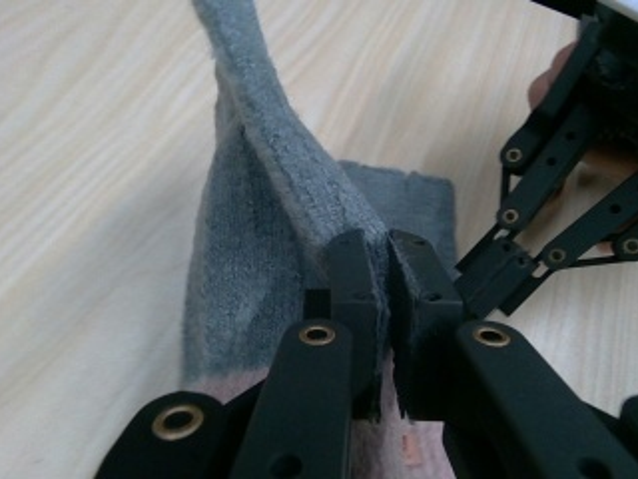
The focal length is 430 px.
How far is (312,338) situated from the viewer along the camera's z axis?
0.242 feet

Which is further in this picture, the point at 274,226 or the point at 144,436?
the point at 274,226

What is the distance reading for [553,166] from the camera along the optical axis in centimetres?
15.3

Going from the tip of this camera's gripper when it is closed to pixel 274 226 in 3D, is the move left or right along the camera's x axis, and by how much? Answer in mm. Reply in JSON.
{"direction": "left", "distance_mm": 30}

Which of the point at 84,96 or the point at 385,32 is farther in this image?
the point at 385,32

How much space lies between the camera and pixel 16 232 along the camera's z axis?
18.1 centimetres

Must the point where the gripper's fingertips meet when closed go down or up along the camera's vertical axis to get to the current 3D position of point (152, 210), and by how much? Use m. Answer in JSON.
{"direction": "up", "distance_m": 0.020}

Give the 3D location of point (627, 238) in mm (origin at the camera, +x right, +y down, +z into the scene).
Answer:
(109, 0, 147)

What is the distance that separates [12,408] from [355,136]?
7.35 inches

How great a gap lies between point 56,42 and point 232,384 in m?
0.210

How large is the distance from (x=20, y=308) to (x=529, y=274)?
19.0 centimetres

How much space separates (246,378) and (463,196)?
142 millimetres

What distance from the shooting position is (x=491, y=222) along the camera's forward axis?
216 millimetres

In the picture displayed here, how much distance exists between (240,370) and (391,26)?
246mm

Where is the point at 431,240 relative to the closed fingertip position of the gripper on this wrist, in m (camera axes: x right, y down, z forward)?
(0.039, -0.007, 0.093)

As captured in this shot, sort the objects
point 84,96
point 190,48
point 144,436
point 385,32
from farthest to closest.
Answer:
point 385,32
point 190,48
point 84,96
point 144,436

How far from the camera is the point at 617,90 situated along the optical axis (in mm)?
139

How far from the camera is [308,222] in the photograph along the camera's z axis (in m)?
0.116

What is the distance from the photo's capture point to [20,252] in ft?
0.581

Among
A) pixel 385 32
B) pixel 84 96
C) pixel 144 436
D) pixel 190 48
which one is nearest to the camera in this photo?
pixel 144 436

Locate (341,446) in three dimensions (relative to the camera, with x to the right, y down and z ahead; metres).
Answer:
(0.003, 0.024, 0.051)

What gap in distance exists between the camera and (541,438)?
0.163 ft

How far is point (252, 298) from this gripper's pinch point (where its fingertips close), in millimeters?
60

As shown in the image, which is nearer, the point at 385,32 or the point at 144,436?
the point at 144,436

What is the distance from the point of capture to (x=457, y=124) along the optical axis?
25.0 cm

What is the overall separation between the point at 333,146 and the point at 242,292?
10.4 cm

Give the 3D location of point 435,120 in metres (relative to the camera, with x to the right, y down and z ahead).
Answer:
(0.068, -0.069, 0.250)
